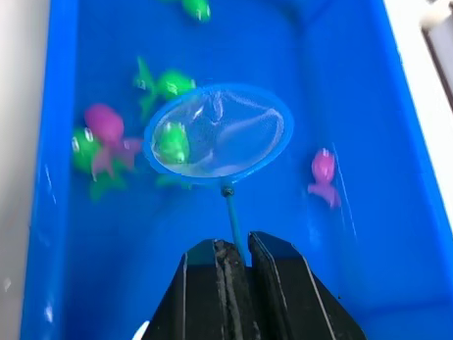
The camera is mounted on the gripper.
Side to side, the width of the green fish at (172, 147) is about fourteen millimetres.
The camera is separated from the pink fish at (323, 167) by two hundred fifty-one millimetres.
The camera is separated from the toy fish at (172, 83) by two hundred twenty-two millimetres.
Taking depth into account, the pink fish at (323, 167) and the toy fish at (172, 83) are one hundred nine millimetres apart.
